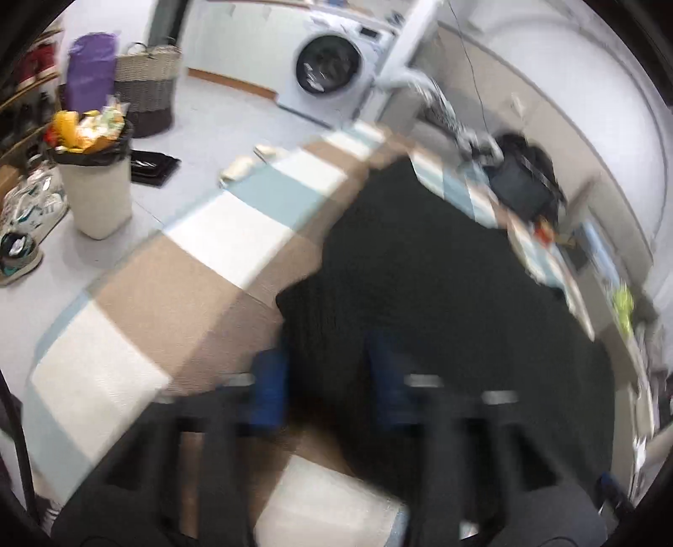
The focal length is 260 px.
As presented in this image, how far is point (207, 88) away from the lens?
1.841 m

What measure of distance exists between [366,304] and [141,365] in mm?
136

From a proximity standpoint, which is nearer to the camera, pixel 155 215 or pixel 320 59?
pixel 155 215

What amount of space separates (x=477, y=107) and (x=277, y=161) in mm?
2521

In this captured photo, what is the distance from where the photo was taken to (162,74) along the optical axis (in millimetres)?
839

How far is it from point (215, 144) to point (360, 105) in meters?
1.085

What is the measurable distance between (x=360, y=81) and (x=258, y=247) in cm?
188.1

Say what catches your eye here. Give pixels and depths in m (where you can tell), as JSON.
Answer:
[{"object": "full waste bin", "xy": [99, 198]}, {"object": "purple bag", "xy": [91, 72]}, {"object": "woven basket", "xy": [145, 97], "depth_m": 0.885}, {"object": "sweater", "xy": [442, 295], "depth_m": 0.197}]

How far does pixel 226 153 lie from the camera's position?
3.997 feet

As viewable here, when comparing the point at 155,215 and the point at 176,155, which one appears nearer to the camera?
the point at 155,215

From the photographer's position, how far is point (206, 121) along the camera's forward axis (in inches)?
55.57

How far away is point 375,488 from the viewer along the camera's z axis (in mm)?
97

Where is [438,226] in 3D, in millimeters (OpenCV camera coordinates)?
(116, -45, 263)

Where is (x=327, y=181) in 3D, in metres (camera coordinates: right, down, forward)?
(-0.004, -0.096, 0.277)

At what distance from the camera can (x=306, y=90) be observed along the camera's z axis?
1624 millimetres

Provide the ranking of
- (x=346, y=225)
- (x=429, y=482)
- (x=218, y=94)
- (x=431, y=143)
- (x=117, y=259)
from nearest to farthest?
(x=429, y=482) < (x=346, y=225) < (x=117, y=259) < (x=431, y=143) < (x=218, y=94)

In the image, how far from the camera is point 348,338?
5.30 inches

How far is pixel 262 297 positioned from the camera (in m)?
0.158
